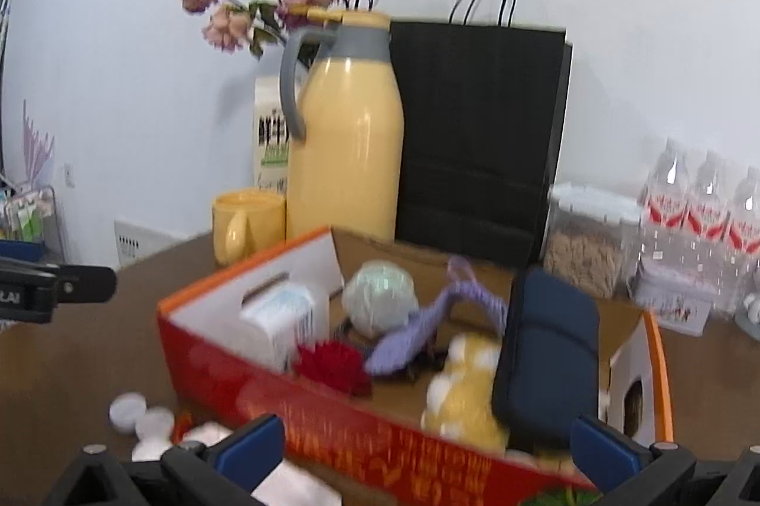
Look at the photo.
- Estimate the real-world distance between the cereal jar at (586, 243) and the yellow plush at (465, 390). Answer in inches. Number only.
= 12.8
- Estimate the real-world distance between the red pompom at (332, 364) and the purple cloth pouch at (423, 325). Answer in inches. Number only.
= 2.7
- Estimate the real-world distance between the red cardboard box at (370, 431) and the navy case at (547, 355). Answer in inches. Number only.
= 4.6
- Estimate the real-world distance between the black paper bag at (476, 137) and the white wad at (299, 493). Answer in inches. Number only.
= 18.4
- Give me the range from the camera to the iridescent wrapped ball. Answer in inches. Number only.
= 13.8
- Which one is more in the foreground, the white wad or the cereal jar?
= white wad
